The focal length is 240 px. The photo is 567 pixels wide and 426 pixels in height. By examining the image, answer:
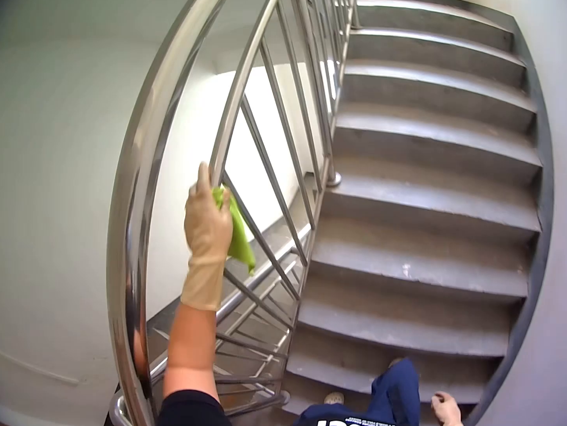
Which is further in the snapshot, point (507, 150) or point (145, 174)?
point (507, 150)

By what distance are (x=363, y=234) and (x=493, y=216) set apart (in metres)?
0.637

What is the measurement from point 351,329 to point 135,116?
3.678 ft

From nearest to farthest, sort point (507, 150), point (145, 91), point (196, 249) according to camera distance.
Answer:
1. point (145, 91)
2. point (196, 249)
3. point (507, 150)

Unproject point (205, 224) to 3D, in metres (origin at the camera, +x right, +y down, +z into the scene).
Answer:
(-0.114, 0.016, 0.337)

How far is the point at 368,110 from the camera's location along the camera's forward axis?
1114mm

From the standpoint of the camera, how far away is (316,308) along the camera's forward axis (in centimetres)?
109.2

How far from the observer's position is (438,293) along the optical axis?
84.7 cm

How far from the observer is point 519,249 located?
692mm

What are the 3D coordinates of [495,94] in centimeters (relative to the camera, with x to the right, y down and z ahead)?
(115.6, -65.9, 80.5)

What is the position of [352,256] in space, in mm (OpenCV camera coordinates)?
(306, 192, 1027)

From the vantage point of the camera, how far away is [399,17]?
3.321ft

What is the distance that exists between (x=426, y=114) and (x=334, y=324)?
45.51 inches

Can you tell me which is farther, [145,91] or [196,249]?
[196,249]

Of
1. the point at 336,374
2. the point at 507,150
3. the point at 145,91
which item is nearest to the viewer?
the point at 145,91

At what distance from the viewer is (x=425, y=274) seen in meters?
0.875

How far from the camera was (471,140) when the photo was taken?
80.2 centimetres

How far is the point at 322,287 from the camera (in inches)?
42.96

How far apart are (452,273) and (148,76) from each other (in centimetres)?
116.3

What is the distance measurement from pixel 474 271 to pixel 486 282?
83 millimetres

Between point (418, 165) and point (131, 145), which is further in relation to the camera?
point (418, 165)

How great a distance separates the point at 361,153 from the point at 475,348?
107.4 centimetres

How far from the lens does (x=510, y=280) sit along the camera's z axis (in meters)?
0.693
